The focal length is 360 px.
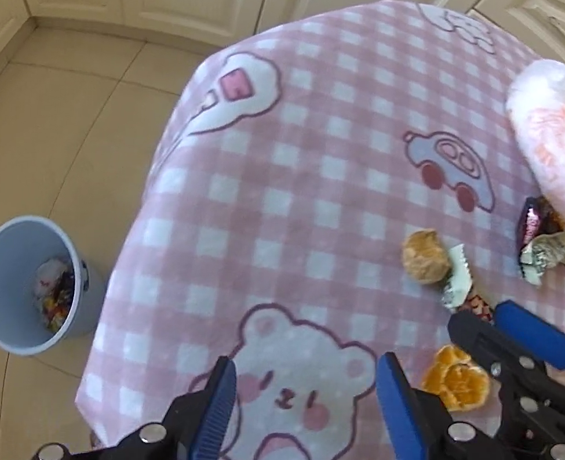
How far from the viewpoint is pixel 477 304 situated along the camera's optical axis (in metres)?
0.161

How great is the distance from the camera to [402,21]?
0.218 m

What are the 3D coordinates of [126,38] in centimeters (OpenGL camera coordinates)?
(-50.9, 63.2, -95.9)

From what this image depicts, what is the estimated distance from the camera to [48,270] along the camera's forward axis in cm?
70.3

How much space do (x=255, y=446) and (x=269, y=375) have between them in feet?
0.104

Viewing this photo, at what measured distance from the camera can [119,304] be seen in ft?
0.450

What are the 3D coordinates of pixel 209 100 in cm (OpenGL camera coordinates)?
(-3.7, 6.6, -17.0)

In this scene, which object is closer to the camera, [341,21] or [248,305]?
[248,305]

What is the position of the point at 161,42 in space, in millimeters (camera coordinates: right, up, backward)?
(-379, 593, -963)

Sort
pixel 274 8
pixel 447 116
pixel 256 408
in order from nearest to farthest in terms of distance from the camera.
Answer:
pixel 256 408 → pixel 447 116 → pixel 274 8

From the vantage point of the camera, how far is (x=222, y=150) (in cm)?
15.9

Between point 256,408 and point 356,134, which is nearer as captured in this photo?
point 256,408

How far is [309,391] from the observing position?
14.0 centimetres

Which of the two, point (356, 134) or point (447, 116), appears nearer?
point (356, 134)

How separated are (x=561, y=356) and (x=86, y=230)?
3.002ft

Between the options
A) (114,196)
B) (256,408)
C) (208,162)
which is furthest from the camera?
(114,196)

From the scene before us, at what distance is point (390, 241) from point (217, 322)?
0.089m

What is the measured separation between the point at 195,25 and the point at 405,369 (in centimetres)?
99.7

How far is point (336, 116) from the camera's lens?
17.9 cm

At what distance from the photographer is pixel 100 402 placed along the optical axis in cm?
13.0

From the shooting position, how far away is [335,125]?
17.7 cm

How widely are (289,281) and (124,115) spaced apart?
93.2 cm

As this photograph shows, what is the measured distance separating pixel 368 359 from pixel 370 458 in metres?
0.048
